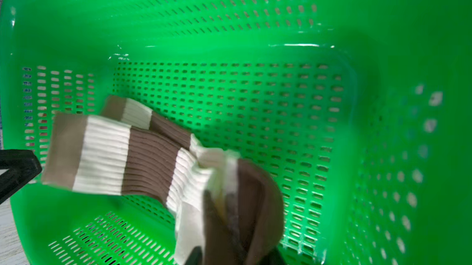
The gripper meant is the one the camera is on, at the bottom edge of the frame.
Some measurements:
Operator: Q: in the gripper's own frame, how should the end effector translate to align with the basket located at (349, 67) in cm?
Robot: 7.5cm to the right and 6.6cm up
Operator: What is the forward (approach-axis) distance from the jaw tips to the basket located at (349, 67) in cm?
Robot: 8.3cm
